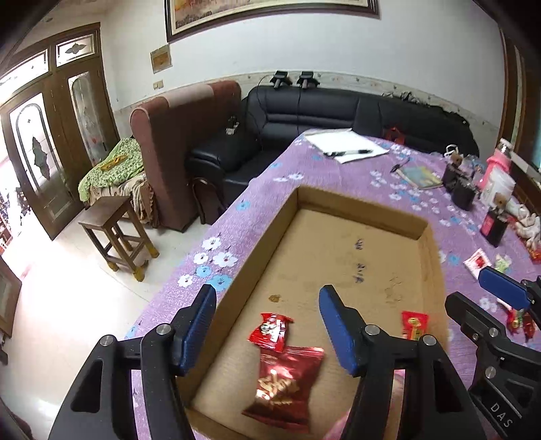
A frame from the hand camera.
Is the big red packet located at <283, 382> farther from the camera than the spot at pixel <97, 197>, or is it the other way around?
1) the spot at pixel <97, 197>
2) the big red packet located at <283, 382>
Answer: 1
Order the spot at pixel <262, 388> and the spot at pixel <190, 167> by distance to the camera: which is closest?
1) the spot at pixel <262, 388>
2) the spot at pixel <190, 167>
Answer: 1
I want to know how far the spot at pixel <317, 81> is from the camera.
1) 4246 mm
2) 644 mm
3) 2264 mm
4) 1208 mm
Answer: 4
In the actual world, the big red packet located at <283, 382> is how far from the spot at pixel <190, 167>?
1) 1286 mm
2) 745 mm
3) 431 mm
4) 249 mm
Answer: 1
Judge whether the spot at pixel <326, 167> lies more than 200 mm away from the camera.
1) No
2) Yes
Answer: 2
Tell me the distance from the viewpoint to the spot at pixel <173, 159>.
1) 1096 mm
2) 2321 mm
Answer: 1
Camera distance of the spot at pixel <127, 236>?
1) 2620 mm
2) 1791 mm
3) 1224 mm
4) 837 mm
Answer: 3
